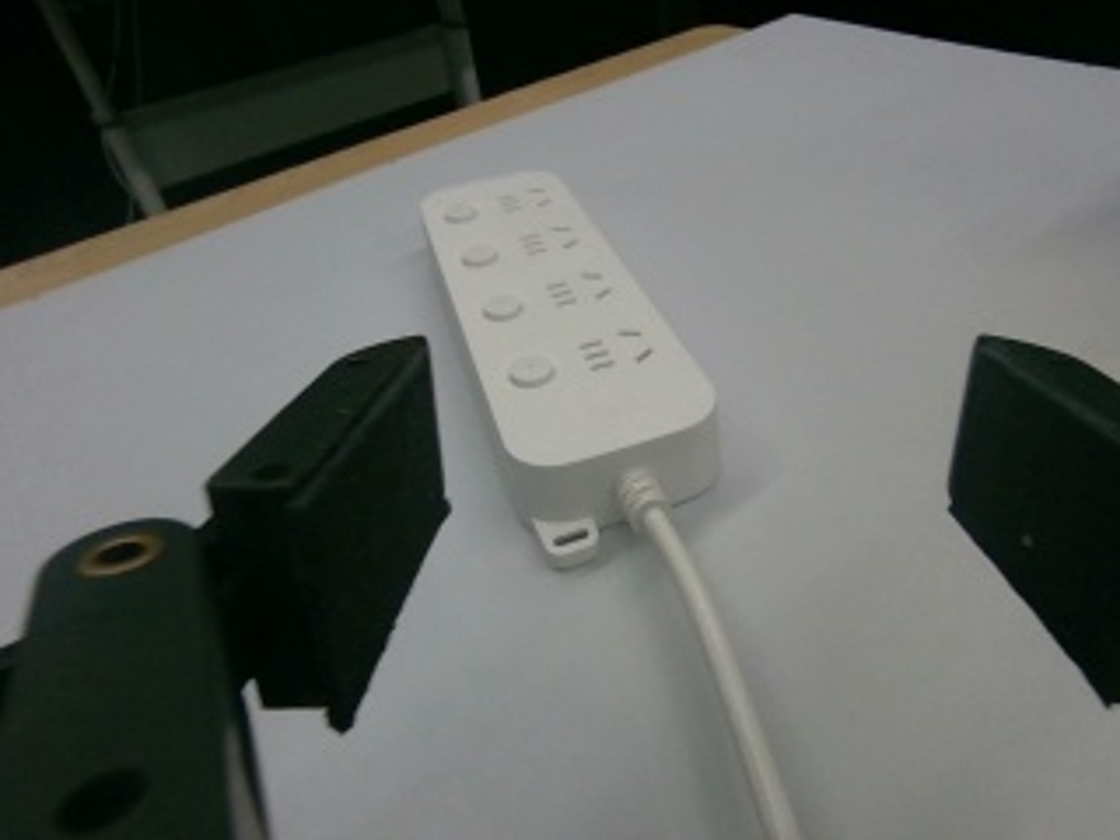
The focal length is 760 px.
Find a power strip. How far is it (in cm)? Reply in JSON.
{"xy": [600, 393], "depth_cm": 24.3}
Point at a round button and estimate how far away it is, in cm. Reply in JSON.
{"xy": [533, 372], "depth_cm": 24.9}
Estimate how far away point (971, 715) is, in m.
0.186
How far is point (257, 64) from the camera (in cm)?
163.1
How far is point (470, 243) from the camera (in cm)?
32.3
